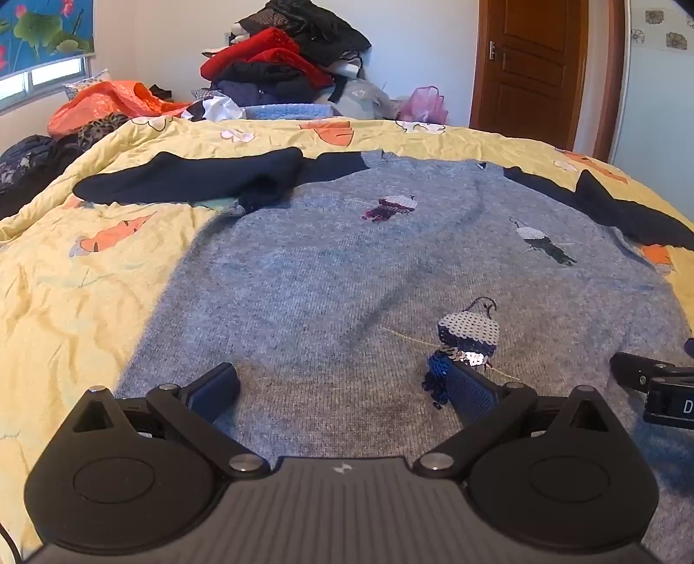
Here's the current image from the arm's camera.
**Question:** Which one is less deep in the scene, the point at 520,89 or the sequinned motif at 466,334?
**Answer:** the sequinned motif at 466,334

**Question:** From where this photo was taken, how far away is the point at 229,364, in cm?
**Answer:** 12.8 cm

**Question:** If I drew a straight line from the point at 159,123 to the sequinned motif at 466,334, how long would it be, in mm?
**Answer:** 674 mm

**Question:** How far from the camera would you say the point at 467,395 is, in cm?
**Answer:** 11.1 cm

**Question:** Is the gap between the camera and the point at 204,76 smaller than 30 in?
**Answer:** no

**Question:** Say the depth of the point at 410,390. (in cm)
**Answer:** 13.5 cm

